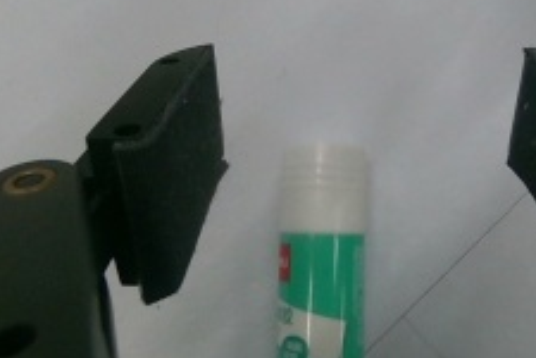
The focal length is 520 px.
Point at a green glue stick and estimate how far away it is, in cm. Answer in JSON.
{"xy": [325, 177], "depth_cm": 14.2}
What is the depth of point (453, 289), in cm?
16.0
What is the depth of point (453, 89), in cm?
17.1
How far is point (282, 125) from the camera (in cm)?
17.1
